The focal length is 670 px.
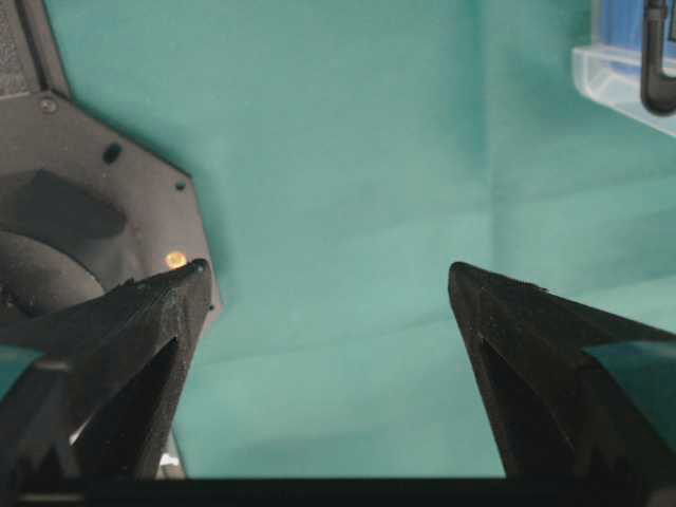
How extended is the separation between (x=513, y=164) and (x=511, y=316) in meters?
0.33

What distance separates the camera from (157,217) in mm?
395

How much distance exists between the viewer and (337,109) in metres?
0.40

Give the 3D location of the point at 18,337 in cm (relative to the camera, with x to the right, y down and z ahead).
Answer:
(-4.9, 1.4, 10.7)

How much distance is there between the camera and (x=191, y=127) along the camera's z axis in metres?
0.39

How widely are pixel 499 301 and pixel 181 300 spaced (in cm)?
6.5

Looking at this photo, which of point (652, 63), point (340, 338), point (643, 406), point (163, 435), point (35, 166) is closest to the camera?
point (643, 406)

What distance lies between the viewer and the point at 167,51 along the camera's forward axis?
0.37 metres

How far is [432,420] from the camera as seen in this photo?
1.650 ft

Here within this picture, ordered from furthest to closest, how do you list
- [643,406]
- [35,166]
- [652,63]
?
[35,166], [652,63], [643,406]

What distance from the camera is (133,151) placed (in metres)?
0.37

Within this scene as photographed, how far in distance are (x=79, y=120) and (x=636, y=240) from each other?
368mm

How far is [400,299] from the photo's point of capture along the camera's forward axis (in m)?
0.46

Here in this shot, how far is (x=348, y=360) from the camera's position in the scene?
469 millimetres

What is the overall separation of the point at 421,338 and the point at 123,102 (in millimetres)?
250

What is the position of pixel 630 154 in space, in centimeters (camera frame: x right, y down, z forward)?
(19.8, -6.1, 43.8)

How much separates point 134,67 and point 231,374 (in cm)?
21.1

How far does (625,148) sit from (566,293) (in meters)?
0.11

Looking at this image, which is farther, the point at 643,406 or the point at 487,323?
the point at 487,323

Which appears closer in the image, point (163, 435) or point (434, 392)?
point (163, 435)

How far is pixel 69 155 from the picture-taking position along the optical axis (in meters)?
0.37

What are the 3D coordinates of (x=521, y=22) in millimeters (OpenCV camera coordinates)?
(114, -132, 393)

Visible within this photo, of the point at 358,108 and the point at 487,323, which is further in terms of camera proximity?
the point at 358,108
